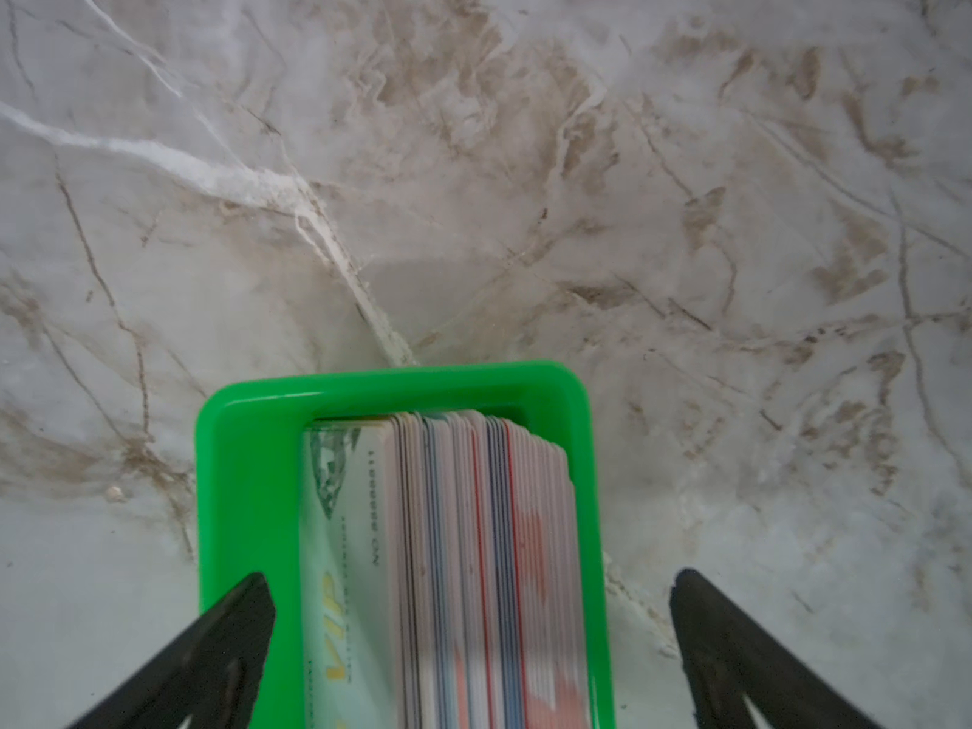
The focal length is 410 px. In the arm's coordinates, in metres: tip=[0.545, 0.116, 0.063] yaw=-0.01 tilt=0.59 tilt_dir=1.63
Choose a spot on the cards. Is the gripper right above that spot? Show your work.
Cards: pixel (466, 567)
Where the gripper would land: (477, 589)
Gap right in the picture ~ -0.002 m
Gap up in the picture ~ 0.005 m
Picture right, in the arm's axes = (cos(yaw), sin(yaw)) = (cos(-0.01), sin(-0.01)) = (1.000, -0.010)
Picture up, in the arm's axes = (-sin(yaw), cos(yaw)) = (0.010, 1.000)
Move = gap right * picture right + gap up * picture up = -0.002 * (1.000, -0.010) + 0.005 * (0.010, 1.000) = (-0.002, 0.005) m
Goal = tip + move = (0.545, 0.116) + (-0.002, 0.005) = (0.543, 0.121) m
Distance to move = sqrt((-0.002)**2 + 0.005**2) = 0.005 m
Lined up (within 0.02 m)? 0.005 < 0.02, so yes
